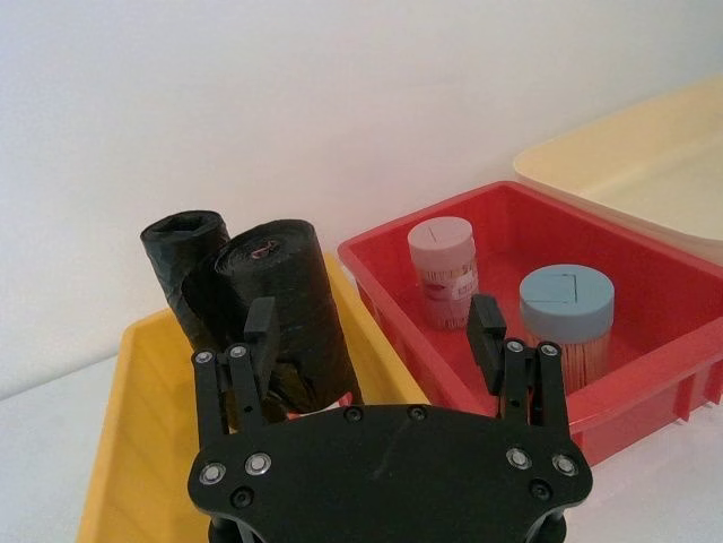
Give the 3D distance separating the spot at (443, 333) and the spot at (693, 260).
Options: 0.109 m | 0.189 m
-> 0.189 m
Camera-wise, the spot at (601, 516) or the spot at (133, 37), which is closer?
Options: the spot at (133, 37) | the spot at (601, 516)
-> the spot at (601, 516)
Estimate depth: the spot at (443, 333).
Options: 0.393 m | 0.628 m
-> 0.393 m
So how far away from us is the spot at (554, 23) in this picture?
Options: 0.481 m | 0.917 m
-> 0.481 m
